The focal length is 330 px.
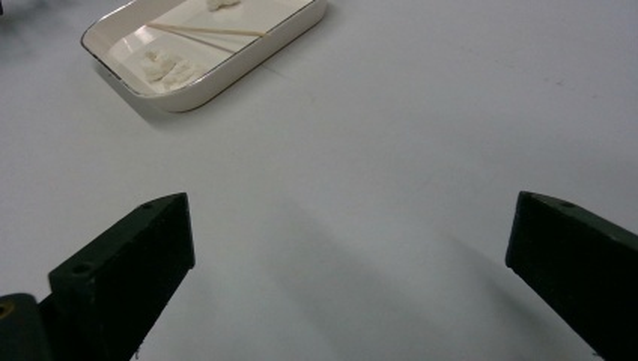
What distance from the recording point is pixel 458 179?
13.1 cm

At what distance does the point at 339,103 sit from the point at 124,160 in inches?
4.75

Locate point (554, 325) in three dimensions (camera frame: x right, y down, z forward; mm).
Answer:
(70, 43, 96)

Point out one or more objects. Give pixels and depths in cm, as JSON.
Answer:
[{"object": "stick", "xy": [205, 30], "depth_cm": 24.2}, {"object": "tray", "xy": [249, 63], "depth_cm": 19.7}]

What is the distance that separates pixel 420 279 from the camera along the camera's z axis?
0.111m

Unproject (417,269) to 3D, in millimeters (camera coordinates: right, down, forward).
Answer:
(34, 31, 113)

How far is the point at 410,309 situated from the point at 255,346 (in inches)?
2.07

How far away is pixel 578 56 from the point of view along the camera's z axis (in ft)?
0.522

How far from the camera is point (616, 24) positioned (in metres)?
0.167

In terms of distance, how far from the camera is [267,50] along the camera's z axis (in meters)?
0.201

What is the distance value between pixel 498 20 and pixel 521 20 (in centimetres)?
1.1

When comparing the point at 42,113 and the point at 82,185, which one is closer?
the point at 82,185

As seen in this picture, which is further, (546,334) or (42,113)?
(42,113)

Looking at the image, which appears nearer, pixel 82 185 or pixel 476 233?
pixel 476 233

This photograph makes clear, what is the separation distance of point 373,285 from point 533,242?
5.2 cm

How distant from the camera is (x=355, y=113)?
0.540ft

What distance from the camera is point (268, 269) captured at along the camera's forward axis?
0.124m

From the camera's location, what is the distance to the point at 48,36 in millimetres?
301
